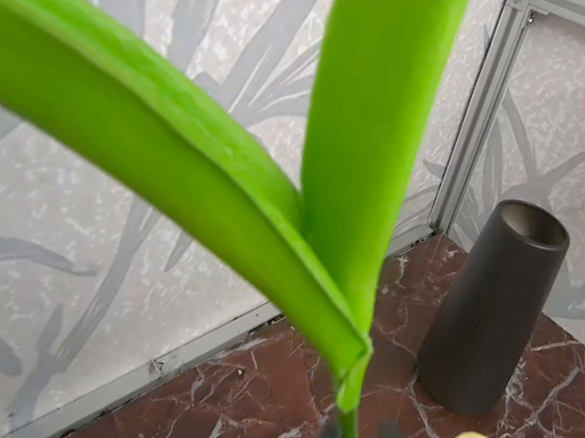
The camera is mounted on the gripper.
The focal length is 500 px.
Pulling the dark cone-shaped vase seen at (x=475, y=343) toward the side edge of the photo it's closest to: left or right?
A. left B. right
B
The dark cone-shaped vase seen at (x=475, y=343) should sit in the middle of the final image. Adding canvas is not allowed, only trimming: which side, left or right?
A. right B. left
B
